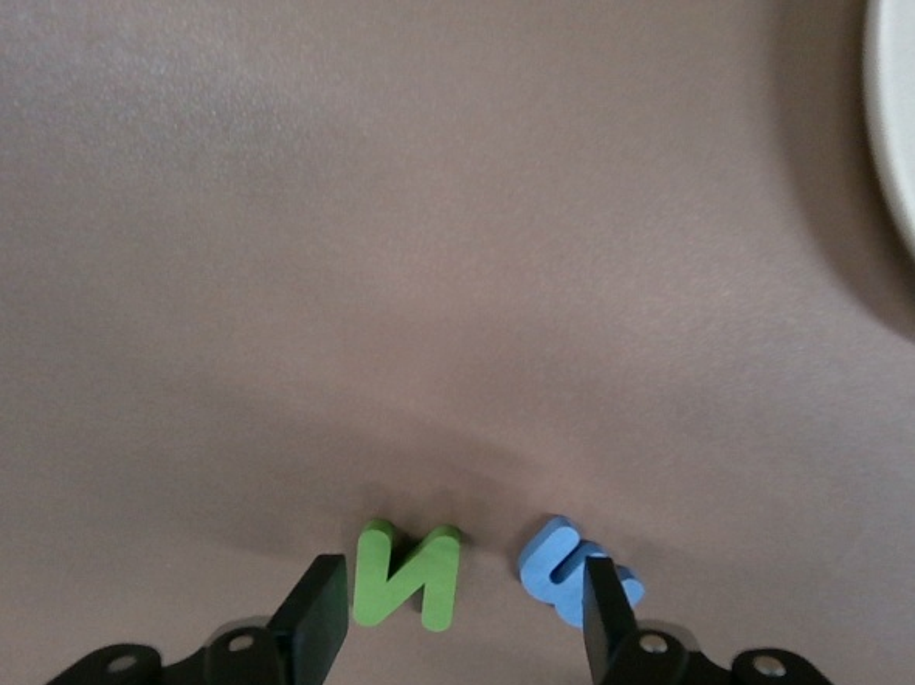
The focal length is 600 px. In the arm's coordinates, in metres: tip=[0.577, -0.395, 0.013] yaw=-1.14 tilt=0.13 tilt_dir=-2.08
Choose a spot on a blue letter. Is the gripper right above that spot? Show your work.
Blue letter: at (569, 571)
Spot straight below the gripper: (462, 578)
Offset right in the image ≈ 0.032 m
Offset up in the image ≈ 0.000 m
Image right, in the arm's axes = (cos(yaw), sin(yaw)) = (cos(-1.14), sin(-1.14)) = (0.418, -0.909)
Image up, in the arm's axes = (-sin(yaw), cos(yaw)) = (0.909, 0.418)
Move = offset right × image right + offset up × image up = 0.032 × (0.418, -0.909) + 0.000 × (0.909, 0.418) = (0.013, -0.029) m
New position = tip + move = (0.577, -0.395) + (0.013, -0.029) = (0.590, -0.424) m
Length of the move = √(0.013² + (-0.029)²) = 0.032 m
Lined up (within 0.02 m)? 0.032 ≥ 0.02, so no
